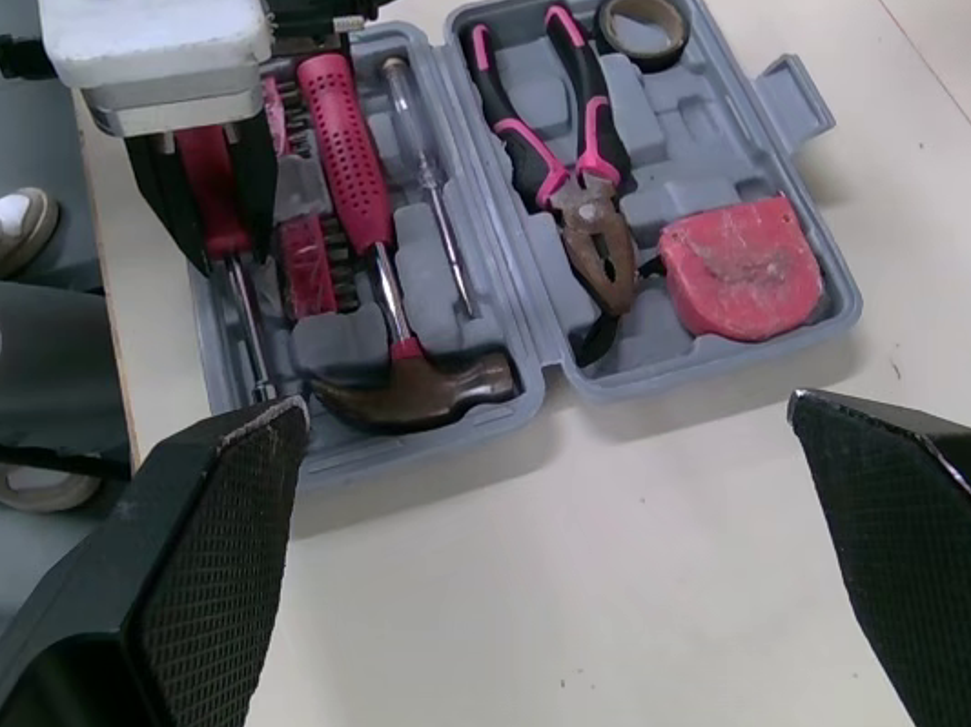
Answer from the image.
the pink perforated handle at (352, 168) width ... 0.9 inches
estimated depth of the hammer at (425, 396) ... 10.4 inches
the tape roll at (640, 26) camera range ... 13.2 inches
